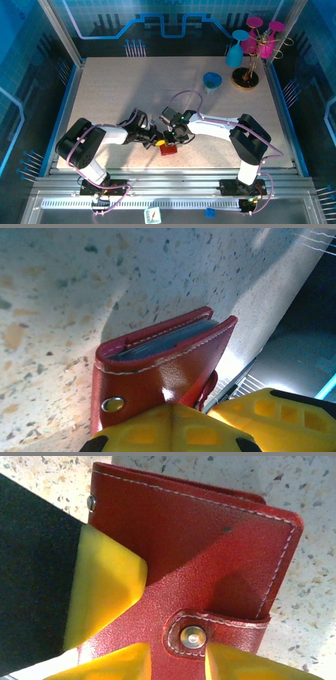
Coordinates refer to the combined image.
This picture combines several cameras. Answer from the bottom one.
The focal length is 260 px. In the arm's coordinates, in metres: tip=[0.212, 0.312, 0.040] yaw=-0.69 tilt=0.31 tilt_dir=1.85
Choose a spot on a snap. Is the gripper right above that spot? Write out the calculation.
Snap: at (192, 637)
Where the gripper would land: (183, 641)
Offset right in the image ≈ 0.003 m
Offset up in the image ≈ 0.003 m
Image right, in the arm's axes = (cos(yaw), sin(yaw)) = (cos(-0.69), sin(-0.69)) = (0.771, -0.637)
Image up, in the arm's axes = (-sin(yaw), cos(yaw)) = (0.637, 0.771)
Move = offset right × image right + offset up × image up = 0.003 × (0.771, -0.637) + 0.003 × (0.637, 0.771) = (0.004, 0.000) m
New position = tip + move = (0.212, 0.312) + (0.004, 0.000) = (0.216, 0.312) m
Distance to move = √(0.004² + 0.000²) = 0.004 m
Lined up (within 0.02 m)? 0.004 < 0.02, so yes
